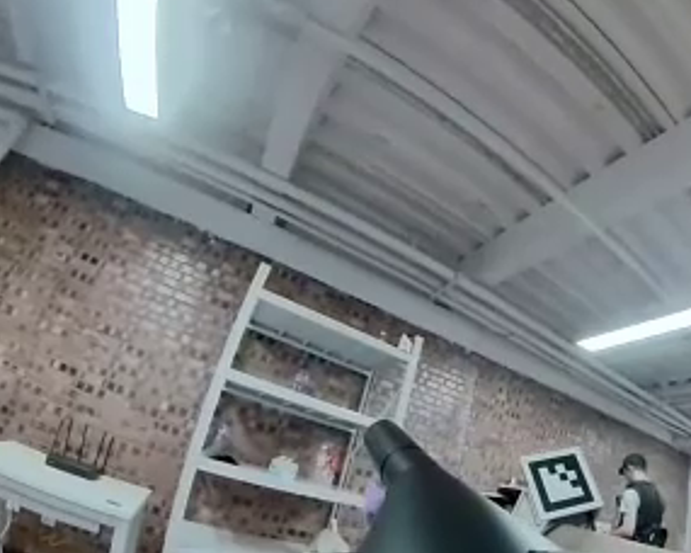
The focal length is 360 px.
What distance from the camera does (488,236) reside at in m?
2.605

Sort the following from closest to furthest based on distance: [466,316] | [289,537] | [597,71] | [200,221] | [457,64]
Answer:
[597,71]
[457,64]
[289,537]
[200,221]
[466,316]

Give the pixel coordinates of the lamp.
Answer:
(432, 527)

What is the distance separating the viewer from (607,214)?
165.2cm

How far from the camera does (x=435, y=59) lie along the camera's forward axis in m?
1.732

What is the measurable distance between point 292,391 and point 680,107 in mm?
2347

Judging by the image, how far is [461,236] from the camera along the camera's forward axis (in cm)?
272.5

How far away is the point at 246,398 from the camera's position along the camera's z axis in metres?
2.253

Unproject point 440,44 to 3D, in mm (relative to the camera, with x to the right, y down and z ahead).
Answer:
(389, -1132, 1654)

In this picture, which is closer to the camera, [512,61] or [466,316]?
[512,61]

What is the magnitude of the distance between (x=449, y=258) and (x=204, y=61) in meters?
2.210

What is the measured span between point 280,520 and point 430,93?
8.113 feet

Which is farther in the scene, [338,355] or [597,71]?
[338,355]

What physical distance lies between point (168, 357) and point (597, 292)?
3169 mm

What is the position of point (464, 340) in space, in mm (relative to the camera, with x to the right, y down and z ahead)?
(983, 524, 2929)

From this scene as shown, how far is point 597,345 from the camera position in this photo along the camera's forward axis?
216.5 cm

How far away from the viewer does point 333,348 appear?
90.50 inches

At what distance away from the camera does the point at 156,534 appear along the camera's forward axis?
1.795 metres
